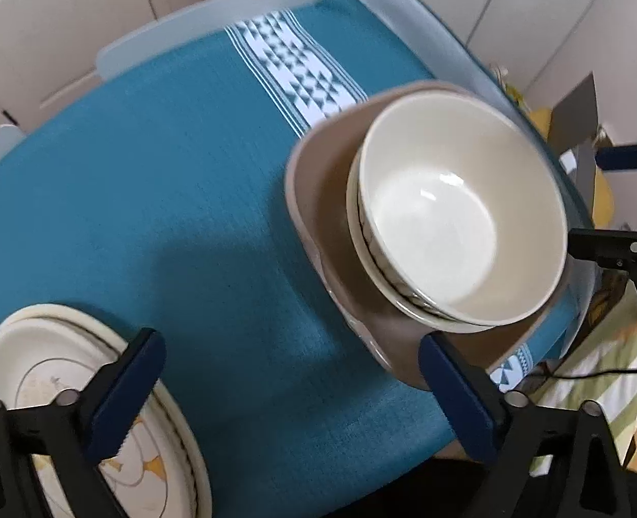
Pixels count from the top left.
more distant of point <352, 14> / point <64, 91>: point <64, 91>
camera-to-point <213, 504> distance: 16.9cm
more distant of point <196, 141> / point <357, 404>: point <196, 141>
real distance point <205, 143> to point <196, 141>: 0.9cm
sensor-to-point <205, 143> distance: 23.4cm
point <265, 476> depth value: 18.0cm
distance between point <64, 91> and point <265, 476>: 155.7cm
